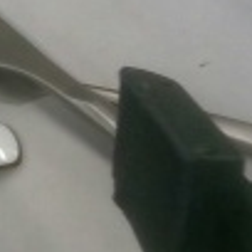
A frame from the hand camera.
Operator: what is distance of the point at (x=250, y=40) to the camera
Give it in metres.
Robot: 0.205
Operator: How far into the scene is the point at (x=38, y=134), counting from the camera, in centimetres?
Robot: 18.5
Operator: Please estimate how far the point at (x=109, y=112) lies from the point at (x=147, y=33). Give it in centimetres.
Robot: 3.9
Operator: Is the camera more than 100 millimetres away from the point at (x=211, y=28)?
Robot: yes
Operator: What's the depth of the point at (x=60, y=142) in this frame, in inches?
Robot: 7.3
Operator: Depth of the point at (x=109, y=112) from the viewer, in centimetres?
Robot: 18.2
